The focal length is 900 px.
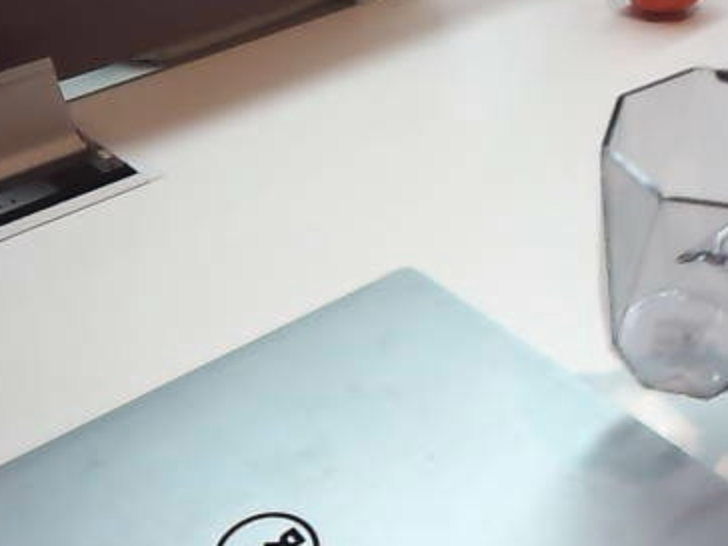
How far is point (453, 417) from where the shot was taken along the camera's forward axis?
389mm

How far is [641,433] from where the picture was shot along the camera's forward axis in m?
0.374

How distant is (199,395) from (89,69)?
393 millimetres

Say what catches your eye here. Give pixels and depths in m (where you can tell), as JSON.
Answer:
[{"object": "cup", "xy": [711, 237]}, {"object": "laptop lid", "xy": [349, 505], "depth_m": 0.353}]

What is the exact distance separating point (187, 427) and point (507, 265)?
21.1 centimetres

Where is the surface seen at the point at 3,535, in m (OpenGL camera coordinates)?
(-0.140, -0.102, -0.354)

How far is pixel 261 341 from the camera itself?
441mm

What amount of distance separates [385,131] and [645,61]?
0.229 m

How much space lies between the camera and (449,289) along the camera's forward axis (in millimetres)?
500

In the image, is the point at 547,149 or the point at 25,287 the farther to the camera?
the point at 547,149

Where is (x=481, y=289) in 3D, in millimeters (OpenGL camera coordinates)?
(65, -9, -498)

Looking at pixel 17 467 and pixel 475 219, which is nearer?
pixel 17 467

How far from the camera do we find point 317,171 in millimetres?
619

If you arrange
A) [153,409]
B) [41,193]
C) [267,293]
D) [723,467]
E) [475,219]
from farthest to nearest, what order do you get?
[41,193], [475,219], [267,293], [153,409], [723,467]

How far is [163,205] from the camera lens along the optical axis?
1.950 ft

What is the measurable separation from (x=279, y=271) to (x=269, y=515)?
0.198m

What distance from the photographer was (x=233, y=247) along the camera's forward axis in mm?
549

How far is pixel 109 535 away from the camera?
35.0 cm
